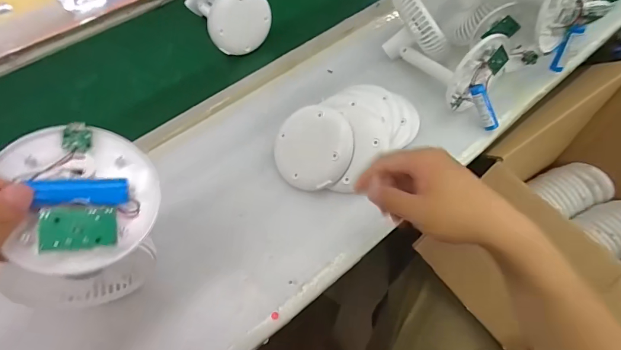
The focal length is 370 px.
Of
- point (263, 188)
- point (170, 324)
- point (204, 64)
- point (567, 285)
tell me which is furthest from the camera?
point (204, 64)

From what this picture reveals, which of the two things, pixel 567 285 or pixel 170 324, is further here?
pixel 170 324

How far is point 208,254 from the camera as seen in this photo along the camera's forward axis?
1.405 ft

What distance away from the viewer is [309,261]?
429 mm

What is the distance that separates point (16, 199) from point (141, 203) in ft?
0.252

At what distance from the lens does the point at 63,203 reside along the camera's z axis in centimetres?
25.5

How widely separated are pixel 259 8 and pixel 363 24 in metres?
0.190

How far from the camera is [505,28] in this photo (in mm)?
522

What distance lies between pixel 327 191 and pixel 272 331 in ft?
0.586

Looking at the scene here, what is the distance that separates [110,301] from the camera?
0.396 metres

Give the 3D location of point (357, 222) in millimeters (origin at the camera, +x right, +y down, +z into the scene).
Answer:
(58, 58, 451)

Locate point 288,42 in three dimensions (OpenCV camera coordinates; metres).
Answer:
(-0.045, -0.267, 0.737)

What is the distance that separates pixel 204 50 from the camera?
2.220ft

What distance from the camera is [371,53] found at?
0.619 meters

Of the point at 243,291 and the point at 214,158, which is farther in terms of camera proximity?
the point at 214,158

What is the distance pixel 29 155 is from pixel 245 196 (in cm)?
24.0

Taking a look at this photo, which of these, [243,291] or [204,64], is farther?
[204,64]

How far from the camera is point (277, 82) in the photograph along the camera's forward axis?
1.947 feet

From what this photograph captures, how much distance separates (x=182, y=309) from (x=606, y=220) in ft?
2.660

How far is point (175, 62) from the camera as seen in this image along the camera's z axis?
2.167ft

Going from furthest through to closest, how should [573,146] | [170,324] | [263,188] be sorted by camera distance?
[573,146] > [263,188] > [170,324]

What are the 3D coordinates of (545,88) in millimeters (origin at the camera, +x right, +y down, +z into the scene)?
(367, -135, 571)

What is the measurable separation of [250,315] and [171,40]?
0.527 m
